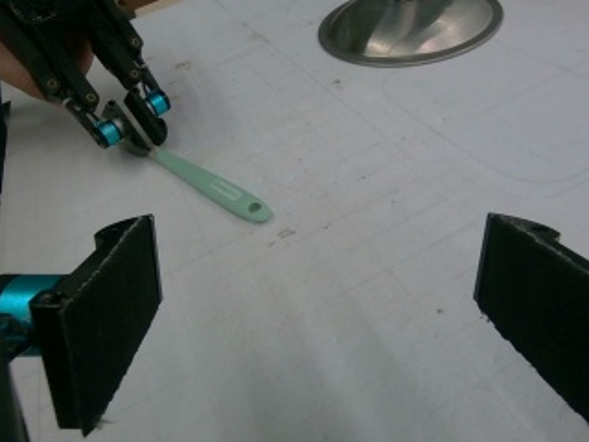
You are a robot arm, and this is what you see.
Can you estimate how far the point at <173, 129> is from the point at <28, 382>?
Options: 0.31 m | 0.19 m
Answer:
0.19 m
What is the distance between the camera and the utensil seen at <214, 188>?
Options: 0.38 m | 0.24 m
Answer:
0.24 m
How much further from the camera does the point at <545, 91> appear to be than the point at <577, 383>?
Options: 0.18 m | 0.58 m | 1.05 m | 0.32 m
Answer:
0.18 m
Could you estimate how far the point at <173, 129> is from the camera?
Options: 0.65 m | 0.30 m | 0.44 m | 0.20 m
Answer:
0.30 m
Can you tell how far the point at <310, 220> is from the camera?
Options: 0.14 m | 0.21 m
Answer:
0.21 m
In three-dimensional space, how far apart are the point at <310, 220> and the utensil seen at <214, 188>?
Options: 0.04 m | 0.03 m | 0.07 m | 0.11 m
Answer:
0.07 m
